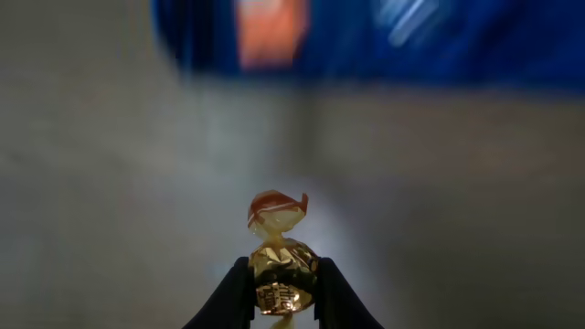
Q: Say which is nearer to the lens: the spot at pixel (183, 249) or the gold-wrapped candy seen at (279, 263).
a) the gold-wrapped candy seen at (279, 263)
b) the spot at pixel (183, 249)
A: a
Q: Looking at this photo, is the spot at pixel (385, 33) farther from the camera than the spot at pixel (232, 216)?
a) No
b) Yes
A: a
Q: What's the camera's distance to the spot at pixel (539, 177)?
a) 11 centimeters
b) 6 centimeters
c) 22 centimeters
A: c
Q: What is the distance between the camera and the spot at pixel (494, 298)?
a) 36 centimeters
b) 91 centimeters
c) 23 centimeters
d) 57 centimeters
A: c
